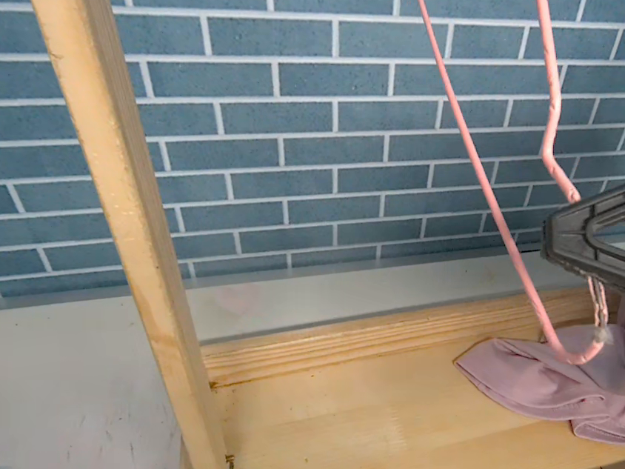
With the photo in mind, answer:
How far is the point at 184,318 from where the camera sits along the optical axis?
32.9cm

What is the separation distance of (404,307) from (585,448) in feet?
0.829

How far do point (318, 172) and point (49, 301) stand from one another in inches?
13.07

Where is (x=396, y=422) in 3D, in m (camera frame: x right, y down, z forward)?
(0.086, 0.177, 0.489)

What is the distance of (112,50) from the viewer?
0.235m

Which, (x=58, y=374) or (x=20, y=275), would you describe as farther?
(x=20, y=275)

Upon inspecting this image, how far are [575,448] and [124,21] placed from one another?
1.879 ft

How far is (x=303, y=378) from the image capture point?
0.531m

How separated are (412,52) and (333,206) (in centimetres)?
20.7

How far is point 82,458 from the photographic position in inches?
19.68

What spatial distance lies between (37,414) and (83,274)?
17.8 centimetres

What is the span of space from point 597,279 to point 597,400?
38.8cm

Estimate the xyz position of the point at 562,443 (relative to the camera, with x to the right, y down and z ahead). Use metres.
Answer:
(0.251, 0.198, 0.456)

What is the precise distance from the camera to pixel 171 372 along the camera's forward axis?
32.4 centimetres

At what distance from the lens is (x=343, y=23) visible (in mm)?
511

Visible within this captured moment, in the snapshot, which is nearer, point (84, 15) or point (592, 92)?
point (84, 15)

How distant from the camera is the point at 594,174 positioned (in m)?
0.656

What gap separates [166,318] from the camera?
0.296m

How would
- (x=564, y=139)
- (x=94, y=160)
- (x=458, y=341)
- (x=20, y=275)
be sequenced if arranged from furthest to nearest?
(x=20, y=275) → (x=564, y=139) → (x=458, y=341) → (x=94, y=160)

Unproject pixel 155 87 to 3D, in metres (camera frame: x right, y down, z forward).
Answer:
(-0.147, -0.135, 0.542)

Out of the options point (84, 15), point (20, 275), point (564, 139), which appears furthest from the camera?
point (20, 275)

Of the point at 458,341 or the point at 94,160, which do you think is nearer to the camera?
the point at 94,160

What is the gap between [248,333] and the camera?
1.953ft
